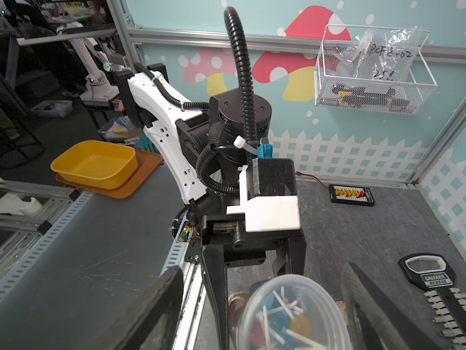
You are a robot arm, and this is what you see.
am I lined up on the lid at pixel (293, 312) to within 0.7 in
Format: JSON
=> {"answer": false}
